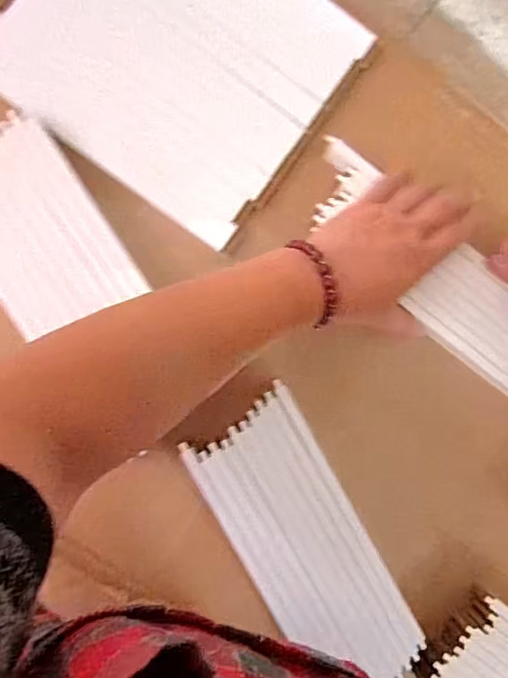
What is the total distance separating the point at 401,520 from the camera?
1.345 feet

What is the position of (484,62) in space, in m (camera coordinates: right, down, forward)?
(0.203, -0.242, 0.420)

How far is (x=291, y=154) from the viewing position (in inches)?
15.76

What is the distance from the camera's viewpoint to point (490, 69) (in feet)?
1.379

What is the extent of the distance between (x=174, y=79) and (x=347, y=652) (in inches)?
18.49

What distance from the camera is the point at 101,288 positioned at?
36.7cm

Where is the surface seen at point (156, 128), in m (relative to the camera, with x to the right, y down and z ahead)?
(-0.076, -0.166, 0.392)

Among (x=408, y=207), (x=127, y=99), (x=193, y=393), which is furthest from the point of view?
(x=127, y=99)

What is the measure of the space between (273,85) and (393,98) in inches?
4.05

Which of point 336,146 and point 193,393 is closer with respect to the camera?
point 193,393

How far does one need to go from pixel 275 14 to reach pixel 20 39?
7.75 inches

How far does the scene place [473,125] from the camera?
1.351 ft

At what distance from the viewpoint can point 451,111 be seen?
41.3 cm

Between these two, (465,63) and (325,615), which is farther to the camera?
(465,63)

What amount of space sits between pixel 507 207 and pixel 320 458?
0.261 m

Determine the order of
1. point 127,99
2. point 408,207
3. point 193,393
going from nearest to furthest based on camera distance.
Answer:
point 193,393, point 408,207, point 127,99

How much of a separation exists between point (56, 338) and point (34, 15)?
0.279 m

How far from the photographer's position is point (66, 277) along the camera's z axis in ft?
1.200

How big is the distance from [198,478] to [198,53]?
334 mm

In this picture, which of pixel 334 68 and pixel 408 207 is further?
pixel 334 68

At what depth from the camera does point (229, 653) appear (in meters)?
0.214

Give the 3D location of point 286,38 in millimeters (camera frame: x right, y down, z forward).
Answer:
(27, -243, 397)

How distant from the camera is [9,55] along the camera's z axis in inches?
14.87
